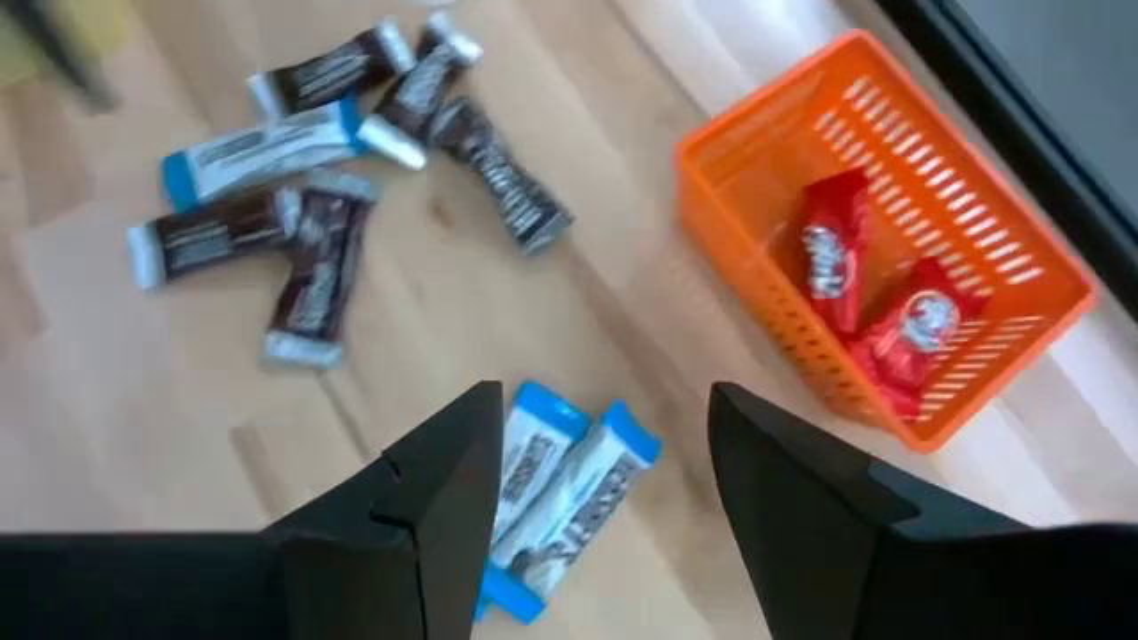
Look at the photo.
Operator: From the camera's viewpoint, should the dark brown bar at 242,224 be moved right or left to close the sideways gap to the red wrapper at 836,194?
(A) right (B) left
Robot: A
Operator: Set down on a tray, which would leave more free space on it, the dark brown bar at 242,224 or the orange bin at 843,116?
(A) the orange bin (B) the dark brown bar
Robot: B
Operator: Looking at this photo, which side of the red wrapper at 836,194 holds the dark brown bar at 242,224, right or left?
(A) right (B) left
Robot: B
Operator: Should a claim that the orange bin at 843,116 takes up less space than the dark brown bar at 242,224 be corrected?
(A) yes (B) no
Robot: A
